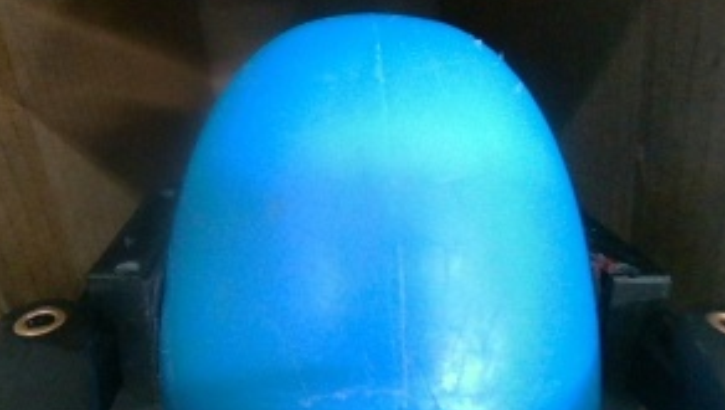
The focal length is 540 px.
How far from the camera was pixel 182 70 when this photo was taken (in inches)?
6.96

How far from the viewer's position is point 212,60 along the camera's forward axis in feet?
0.667

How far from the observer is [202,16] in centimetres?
19.7

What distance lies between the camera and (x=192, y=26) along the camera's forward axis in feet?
0.620

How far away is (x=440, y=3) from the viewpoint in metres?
0.204

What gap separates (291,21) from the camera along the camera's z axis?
0.667ft

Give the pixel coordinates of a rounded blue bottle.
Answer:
(381,232)
